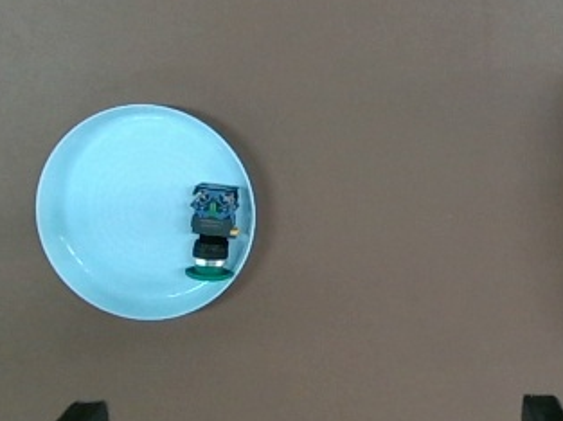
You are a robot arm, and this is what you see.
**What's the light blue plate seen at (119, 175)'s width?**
Something like 18.2 cm.

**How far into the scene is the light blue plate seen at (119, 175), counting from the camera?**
Its depth is about 59.7 cm.

